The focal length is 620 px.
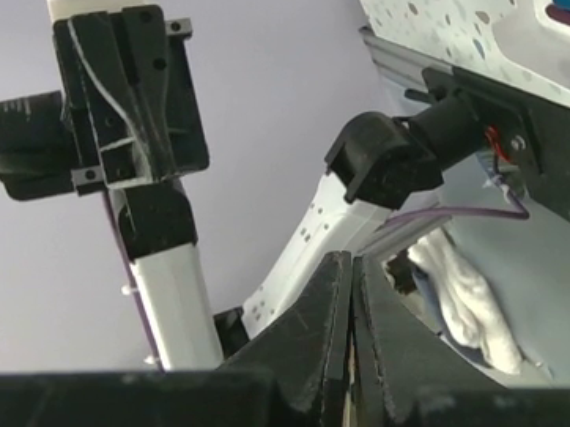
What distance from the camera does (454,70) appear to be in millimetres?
592

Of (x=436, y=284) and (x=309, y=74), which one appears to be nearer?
(x=309, y=74)

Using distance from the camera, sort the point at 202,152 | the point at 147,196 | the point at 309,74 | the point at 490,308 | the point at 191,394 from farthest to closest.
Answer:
the point at 490,308
the point at 309,74
the point at 147,196
the point at 202,152
the point at 191,394

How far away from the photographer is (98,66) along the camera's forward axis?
344 millimetres

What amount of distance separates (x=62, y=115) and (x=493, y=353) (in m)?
0.81

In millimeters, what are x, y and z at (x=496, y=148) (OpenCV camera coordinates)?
(202, -61, 572)

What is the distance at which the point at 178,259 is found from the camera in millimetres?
512

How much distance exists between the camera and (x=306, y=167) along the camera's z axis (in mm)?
881

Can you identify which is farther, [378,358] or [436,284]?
[436,284]

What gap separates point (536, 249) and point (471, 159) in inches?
4.89

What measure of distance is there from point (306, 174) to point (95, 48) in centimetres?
55.6

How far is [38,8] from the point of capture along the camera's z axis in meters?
0.73

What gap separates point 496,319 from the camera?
37.56 inches

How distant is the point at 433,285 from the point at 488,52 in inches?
21.72

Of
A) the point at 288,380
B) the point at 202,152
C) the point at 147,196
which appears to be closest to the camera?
the point at 288,380

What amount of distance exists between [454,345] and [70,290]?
1.968 ft

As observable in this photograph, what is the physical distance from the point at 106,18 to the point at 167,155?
10.8 centimetres

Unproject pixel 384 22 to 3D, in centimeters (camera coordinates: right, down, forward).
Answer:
(12.0, -23.0, 72.7)

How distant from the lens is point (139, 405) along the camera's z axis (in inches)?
1.36

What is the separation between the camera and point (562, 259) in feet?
1.97

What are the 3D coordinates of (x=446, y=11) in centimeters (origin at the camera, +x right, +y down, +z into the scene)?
(14.7, -18.5, 54.5)

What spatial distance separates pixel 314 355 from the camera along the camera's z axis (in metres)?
0.08
